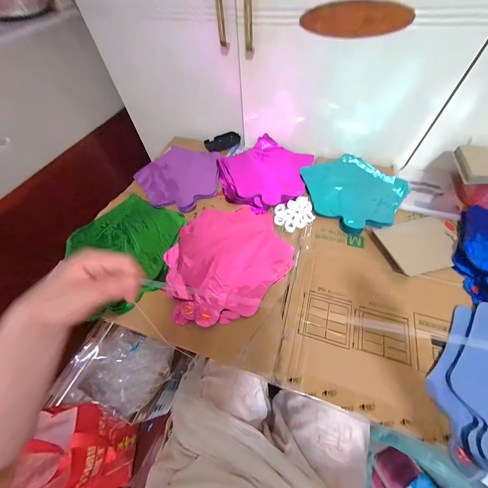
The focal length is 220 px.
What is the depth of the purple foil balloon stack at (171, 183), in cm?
57.7
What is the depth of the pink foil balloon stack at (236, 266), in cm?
43.4
